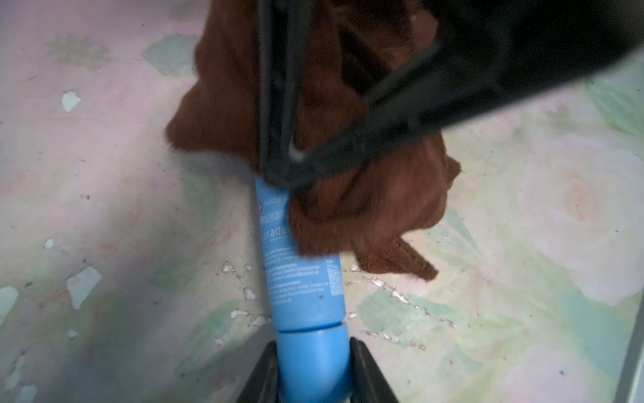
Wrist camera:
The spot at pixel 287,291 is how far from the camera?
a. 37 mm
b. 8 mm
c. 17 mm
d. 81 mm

d

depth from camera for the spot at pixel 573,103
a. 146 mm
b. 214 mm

a

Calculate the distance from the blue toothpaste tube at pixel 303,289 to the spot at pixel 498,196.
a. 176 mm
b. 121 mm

b

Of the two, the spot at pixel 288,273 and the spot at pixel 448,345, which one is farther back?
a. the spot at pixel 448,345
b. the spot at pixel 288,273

a

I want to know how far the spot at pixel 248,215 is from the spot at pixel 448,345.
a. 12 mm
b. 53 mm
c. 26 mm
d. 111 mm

d

